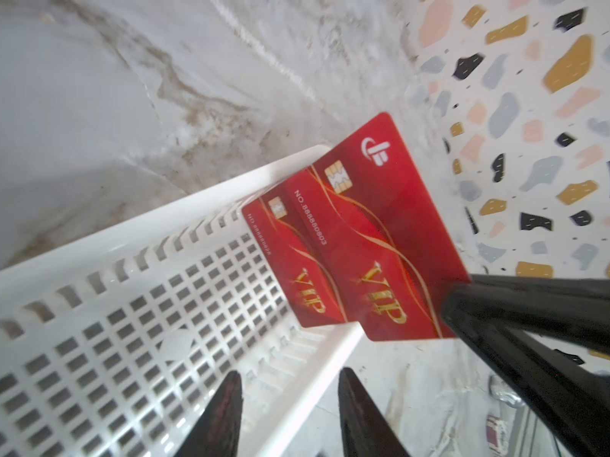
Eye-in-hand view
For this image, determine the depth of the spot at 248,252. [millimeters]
152 millimeters
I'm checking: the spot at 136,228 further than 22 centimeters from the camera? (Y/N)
N
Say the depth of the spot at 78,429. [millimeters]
90 millimeters
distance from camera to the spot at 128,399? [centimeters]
10.1 centimeters
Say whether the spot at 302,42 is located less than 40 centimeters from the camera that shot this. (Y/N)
Y
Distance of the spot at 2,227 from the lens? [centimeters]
9.0 centimeters
